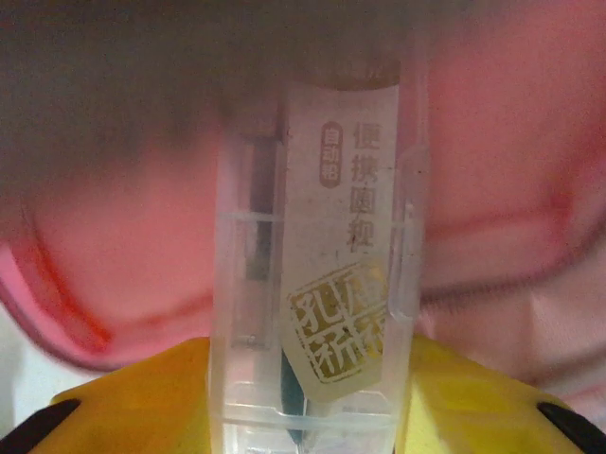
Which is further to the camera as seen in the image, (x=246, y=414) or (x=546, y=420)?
(x=246, y=414)

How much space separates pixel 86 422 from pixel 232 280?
0.120ft

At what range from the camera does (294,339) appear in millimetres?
82

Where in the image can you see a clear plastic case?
[317, 265]

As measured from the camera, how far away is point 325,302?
0.082 metres

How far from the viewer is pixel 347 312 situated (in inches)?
3.20

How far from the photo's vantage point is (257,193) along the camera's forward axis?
83 millimetres

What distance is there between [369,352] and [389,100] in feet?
0.181

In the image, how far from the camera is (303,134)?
3.20 inches

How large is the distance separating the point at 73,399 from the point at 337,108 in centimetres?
7.5

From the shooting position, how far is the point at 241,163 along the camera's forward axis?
0.272ft

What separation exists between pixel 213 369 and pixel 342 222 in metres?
0.041

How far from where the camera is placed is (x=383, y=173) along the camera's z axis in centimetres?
8.1

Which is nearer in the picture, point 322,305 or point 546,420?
point 546,420

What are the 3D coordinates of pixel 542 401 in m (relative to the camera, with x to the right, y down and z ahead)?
(0.042, 0.030, 0.064)

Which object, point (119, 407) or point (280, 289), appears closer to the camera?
point (119, 407)

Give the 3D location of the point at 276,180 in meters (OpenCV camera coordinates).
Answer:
(-0.005, -0.010, 0.082)

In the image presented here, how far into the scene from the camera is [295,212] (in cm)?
8.2
